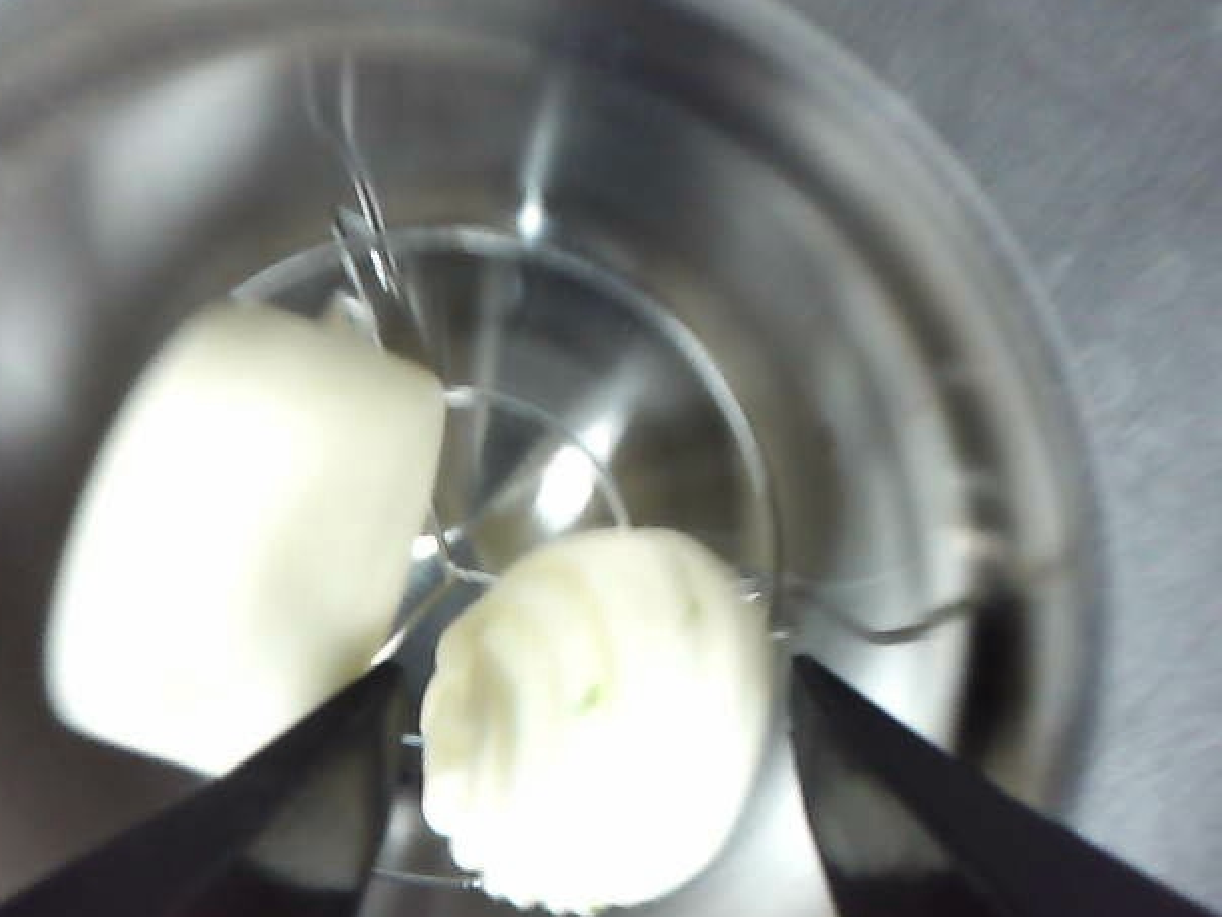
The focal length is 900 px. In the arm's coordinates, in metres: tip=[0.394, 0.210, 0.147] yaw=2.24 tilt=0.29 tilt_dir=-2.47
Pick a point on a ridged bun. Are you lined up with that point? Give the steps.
Ridged bun: pixel (600, 717)
Going straight down, the gripper lands at: (603, 689)
Gap right in the image ≈ 0.000 m
Gap up in the image ≈ -0.002 m
Image right, in the arm's axes = (cos(yaw), sin(yaw)) = (cos(2.24), sin(2.24)) = (-0.620, 0.784)
Image up, in the arm's axes = (-sin(yaw), cos(yaw)) = (-0.784, -0.620)
Move = gap right × image right + gap up × image up = 0.000 × (-0.620, 0.784) + (-0.002) × (-0.784, -0.620) = (0.002, 0.001) m
Goal = tip + move = (0.394, 0.210) + (0.002, 0.001) = (0.396, 0.211) m
Distance to move = √(0.002² + 0.001²) = 0.002 m
Lined up (within 0.02 m)? 0.002 < 0.02, so yes
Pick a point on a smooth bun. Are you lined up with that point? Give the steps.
Smooth bun: pixel (241, 536)
Going straight down, the gripper lands at: (603, 689)
Gap right in the image ≈ -0.044 m
Gap up in the image ≈ 0.022 m
Image right, in the arm's axes = (cos(yaw), sin(yaw)) = (cos(2.24), sin(2.24)) = (-0.620, 0.784)
Image up, in the arm's axes = (-sin(yaw), cos(yaw)) = (-0.784, -0.620)
Move = gap right × image right + gap up × image up = -0.044 × (-0.620, 0.784) + 0.022 × (-0.784, -0.620) = (0.010, -0.048) m
Goal = tip + move = (0.394, 0.210) + (0.010, -0.048) = (0.404, 0.162) m
Distance to move = √(0.010² + (-0.048)²) = 0.049 m
Lined up (within 0.02 m)? 0.049 ≥ 0.02, so no
